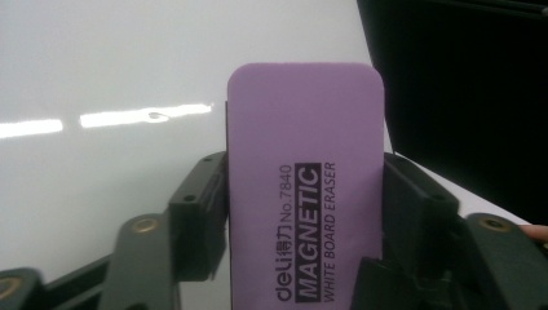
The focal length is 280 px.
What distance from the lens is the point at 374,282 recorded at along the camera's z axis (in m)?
0.08

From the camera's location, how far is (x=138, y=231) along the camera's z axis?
62 mm

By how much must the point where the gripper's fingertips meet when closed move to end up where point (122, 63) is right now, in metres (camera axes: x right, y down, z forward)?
(-0.107, -0.066, 0.064)

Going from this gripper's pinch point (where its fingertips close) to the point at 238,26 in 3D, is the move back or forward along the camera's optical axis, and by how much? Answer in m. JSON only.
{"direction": "forward", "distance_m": 0.115}

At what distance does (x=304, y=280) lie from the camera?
80 millimetres

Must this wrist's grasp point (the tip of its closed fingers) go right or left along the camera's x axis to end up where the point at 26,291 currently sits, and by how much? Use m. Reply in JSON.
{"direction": "left", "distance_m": 0.056}

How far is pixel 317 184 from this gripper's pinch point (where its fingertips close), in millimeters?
33

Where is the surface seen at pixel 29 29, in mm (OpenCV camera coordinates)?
(-138, -71, 157)

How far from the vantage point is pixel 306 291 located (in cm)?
8.0

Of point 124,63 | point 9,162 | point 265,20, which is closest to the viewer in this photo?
point 9,162

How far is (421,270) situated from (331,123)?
1.74 inches

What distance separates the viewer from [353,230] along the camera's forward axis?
8.1cm

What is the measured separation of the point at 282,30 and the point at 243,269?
22.3 cm

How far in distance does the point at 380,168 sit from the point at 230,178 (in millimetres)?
44

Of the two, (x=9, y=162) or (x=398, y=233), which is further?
(x=9, y=162)

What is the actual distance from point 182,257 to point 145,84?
0.15 m

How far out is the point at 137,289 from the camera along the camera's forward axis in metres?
0.05

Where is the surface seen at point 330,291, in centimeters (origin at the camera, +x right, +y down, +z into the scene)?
(1.6, 3.9, 8.0)

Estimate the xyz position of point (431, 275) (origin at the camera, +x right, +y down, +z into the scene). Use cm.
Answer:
(3.8, 3.0, 6.8)

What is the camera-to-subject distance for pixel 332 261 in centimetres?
8.0

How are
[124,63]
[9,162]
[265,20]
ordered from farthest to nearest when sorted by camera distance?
[265,20]
[124,63]
[9,162]

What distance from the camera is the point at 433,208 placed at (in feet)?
0.21

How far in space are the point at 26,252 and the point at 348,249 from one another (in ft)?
0.52

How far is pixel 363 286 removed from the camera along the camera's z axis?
0.258 ft

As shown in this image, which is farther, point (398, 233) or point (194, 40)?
point (194, 40)

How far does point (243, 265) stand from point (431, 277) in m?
0.05

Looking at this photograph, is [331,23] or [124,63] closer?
[124,63]
